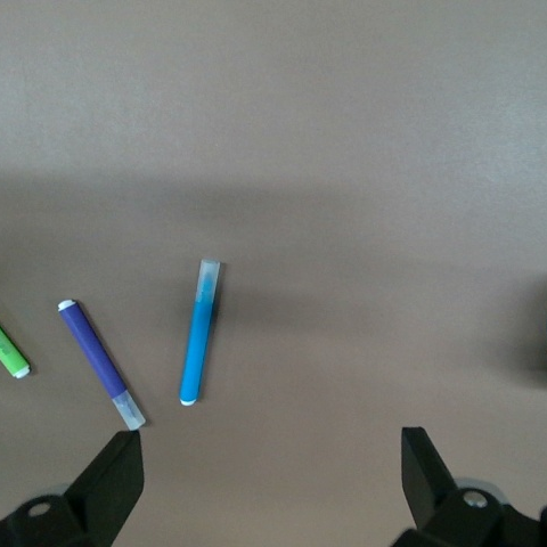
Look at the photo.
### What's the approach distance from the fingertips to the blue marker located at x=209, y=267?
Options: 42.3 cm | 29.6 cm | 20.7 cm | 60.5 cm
20.7 cm

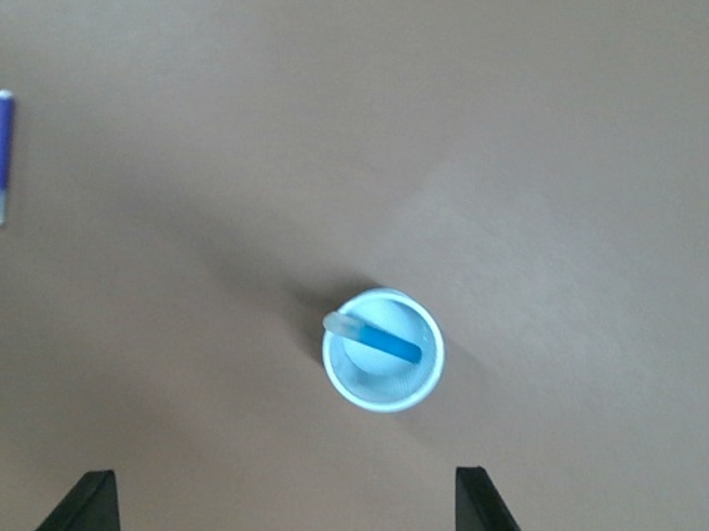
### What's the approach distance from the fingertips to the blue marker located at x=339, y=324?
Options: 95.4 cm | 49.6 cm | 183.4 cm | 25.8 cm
25.8 cm

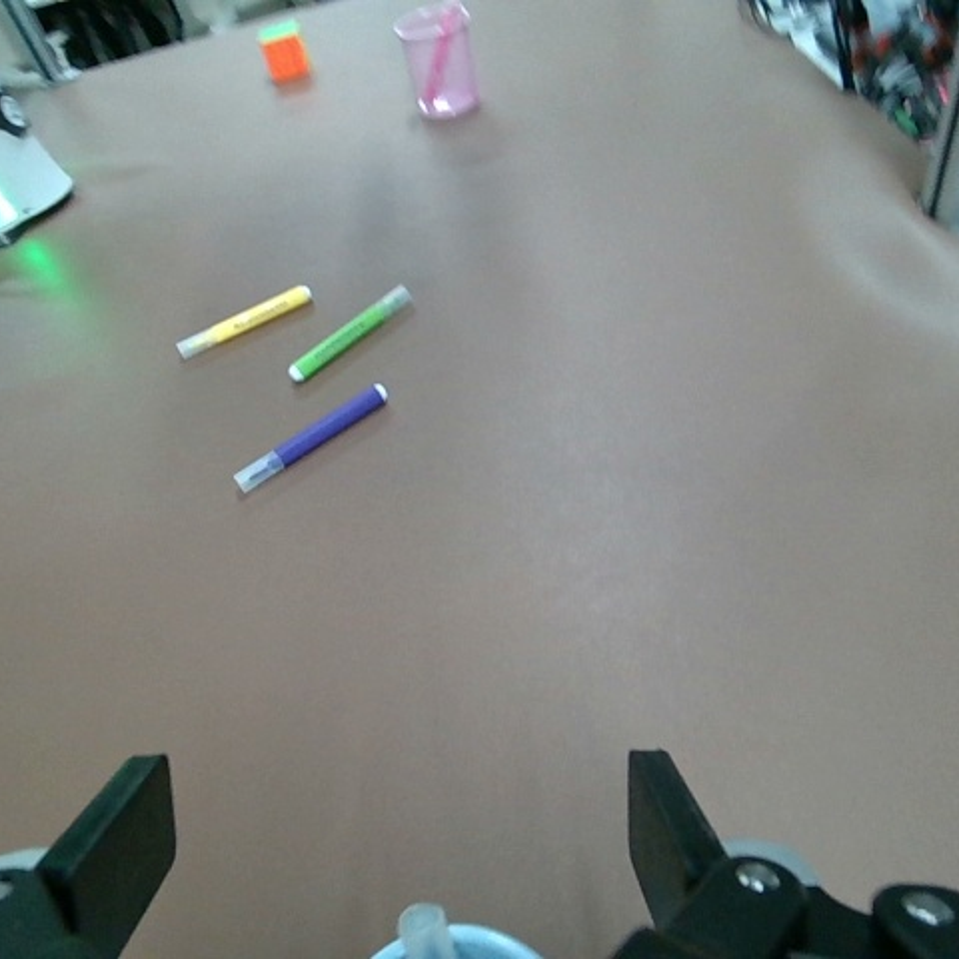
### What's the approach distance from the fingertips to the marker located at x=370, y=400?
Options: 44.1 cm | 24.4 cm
44.1 cm

